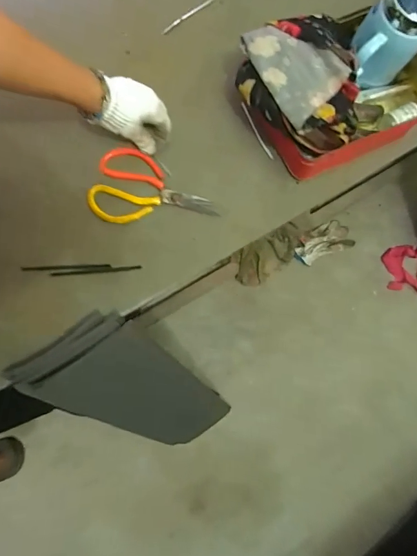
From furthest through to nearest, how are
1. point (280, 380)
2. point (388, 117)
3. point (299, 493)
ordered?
point (280, 380)
point (299, 493)
point (388, 117)

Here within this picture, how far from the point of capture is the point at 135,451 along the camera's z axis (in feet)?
3.586

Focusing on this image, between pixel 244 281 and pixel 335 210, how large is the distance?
1.115ft

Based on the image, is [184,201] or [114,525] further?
[114,525]

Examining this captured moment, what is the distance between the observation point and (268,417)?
3.577 ft

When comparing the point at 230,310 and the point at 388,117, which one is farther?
the point at 230,310

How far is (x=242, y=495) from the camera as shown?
3.278 feet

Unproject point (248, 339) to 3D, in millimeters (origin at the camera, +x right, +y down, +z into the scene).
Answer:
(111, 169, 1064)

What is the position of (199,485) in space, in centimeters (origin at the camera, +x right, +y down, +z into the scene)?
(-2.3, 52.9, 102.1)

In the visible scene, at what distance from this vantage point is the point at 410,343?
1.069m

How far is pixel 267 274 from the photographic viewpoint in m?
1.057

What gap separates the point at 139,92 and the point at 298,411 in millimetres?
934

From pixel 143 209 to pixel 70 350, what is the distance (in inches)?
8.30

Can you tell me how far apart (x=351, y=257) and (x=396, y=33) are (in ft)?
2.338

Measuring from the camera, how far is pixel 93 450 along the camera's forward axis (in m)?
1.097

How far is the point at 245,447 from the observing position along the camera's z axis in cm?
106.0

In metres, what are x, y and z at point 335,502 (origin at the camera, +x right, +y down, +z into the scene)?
(0.321, 0.560, 0.994)

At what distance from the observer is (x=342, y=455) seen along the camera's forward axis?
1.049 metres

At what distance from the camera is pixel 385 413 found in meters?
1.066

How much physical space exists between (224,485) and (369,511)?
367 millimetres

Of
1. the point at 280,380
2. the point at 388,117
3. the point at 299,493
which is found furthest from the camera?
the point at 280,380

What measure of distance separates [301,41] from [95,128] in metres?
0.318

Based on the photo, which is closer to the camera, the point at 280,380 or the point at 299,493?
the point at 299,493
